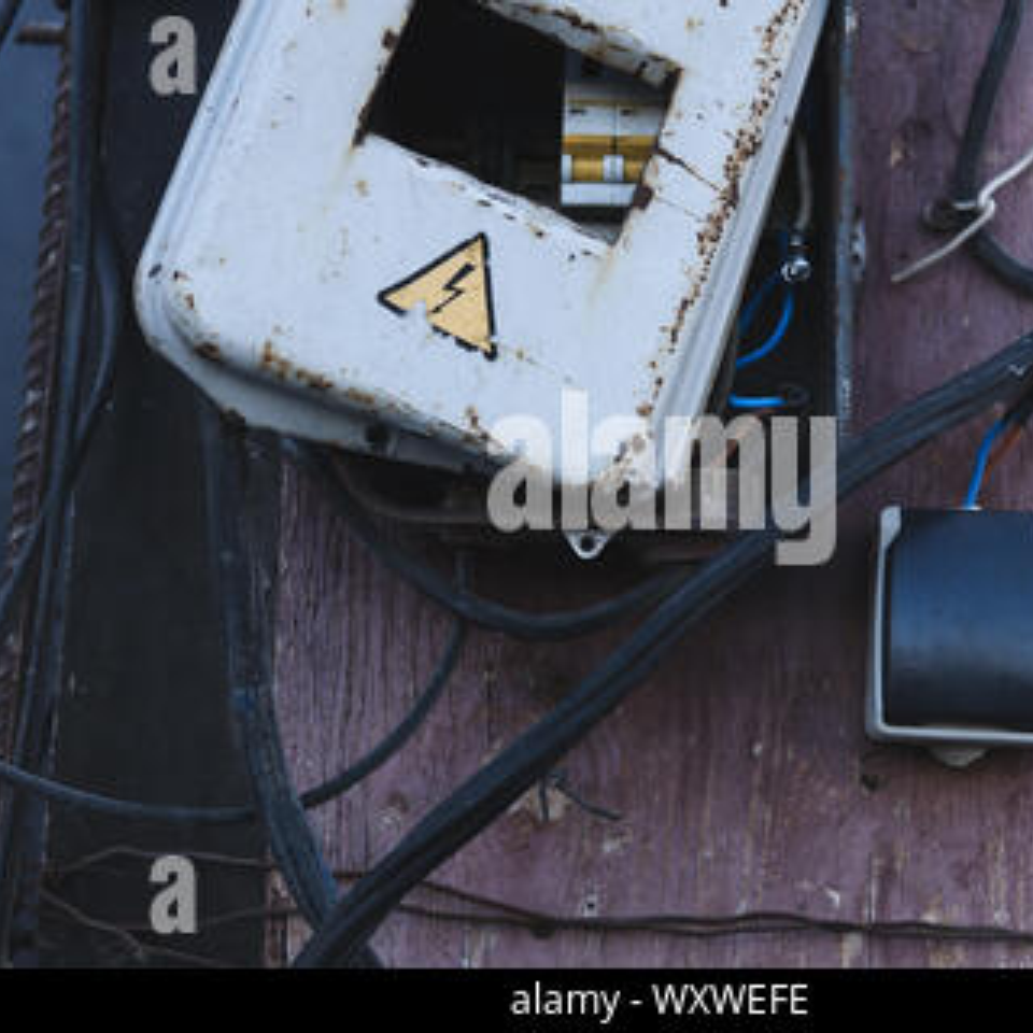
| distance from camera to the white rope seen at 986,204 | 86.7 centimetres. |
